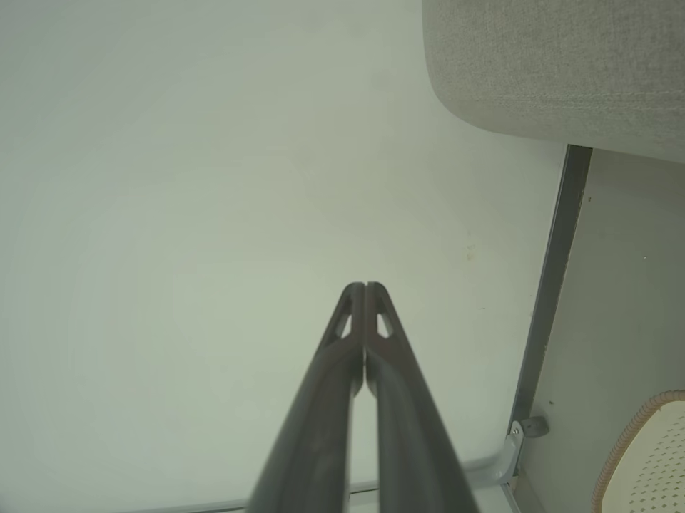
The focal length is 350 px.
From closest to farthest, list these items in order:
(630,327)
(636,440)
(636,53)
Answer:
(636,53), (636,440), (630,327)

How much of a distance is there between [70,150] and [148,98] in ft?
0.47

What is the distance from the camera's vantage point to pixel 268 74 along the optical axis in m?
0.53

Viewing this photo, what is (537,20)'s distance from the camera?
0.20 metres

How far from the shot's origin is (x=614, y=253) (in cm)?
55.3

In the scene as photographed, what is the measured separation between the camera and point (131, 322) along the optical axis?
66.2cm

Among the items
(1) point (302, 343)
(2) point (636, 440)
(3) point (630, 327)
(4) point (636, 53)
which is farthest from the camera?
(1) point (302, 343)

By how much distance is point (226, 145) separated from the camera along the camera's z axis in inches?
22.10

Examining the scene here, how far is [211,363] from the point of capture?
71.3 cm

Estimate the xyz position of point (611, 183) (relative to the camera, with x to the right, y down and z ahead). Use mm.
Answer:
(466, -130, 555)

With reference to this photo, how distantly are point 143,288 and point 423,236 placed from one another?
1.669ft

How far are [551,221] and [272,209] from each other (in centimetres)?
52.8

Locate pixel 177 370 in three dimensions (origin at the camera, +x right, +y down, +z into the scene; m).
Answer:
(-0.330, 0.228, 0.711)

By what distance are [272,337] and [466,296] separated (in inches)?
15.97

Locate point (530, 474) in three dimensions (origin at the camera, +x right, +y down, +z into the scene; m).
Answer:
(0.514, 0.601, 0.847)

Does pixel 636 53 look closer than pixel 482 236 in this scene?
Yes

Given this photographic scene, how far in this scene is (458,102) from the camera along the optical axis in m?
0.39

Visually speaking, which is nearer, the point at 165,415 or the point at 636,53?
the point at 636,53

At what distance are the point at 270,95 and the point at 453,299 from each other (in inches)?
19.42

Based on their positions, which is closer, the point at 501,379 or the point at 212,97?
the point at 212,97

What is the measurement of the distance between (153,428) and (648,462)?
0.91 m

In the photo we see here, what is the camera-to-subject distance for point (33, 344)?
665 mm

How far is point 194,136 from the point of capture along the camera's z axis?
0.55 m
